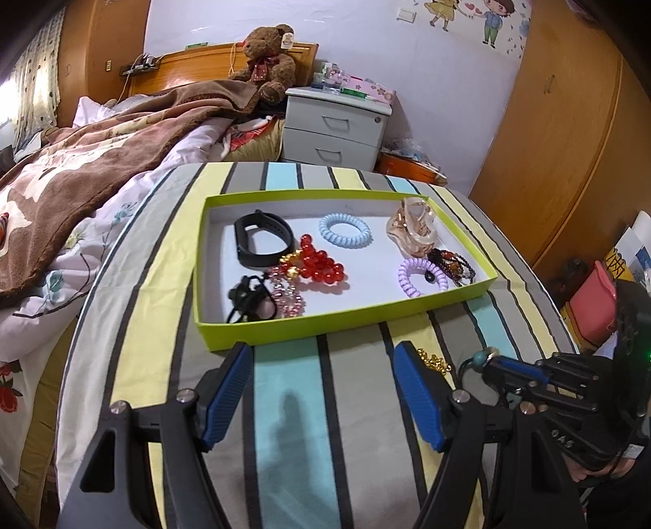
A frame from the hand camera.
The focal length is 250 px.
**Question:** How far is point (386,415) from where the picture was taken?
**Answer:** 146 millimetres

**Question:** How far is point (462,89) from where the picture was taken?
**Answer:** 871 millimetres

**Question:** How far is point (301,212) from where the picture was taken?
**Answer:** 267 millimetres

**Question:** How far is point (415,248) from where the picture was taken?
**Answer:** 236 millimetres

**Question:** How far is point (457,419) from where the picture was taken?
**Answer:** 64 millimetres

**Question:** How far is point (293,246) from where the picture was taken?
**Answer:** 220 millimetres

